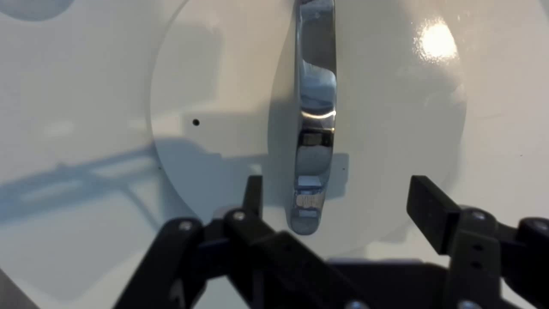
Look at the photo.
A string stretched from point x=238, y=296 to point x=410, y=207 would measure 160mm.
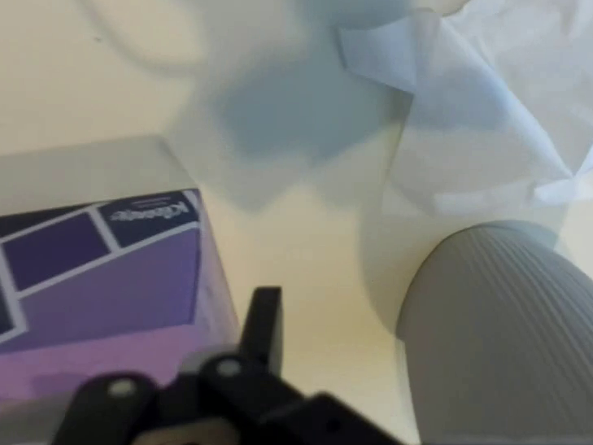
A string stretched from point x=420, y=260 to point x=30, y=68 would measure 282mm.
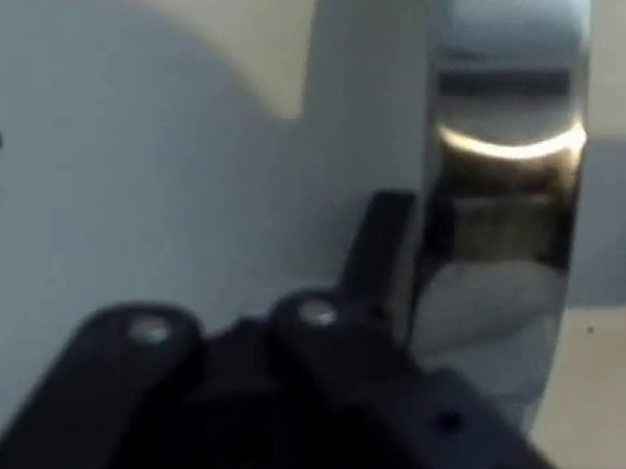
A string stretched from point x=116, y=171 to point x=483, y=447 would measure 86mm.
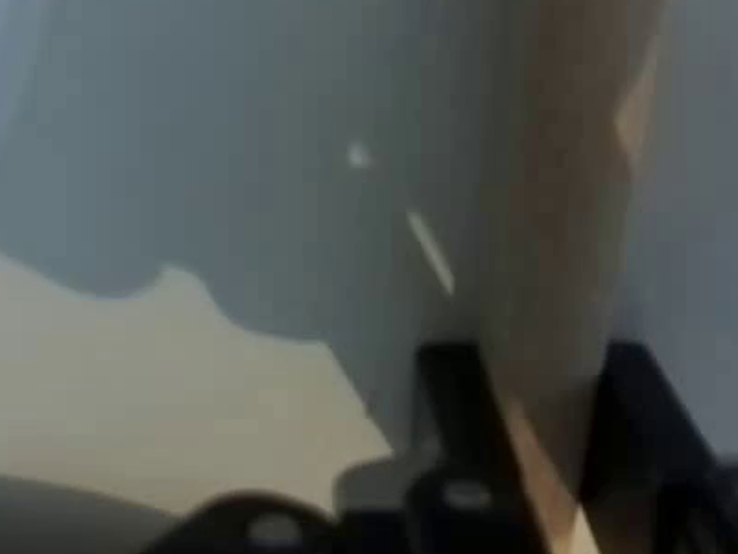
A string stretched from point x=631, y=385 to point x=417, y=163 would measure 35mm.
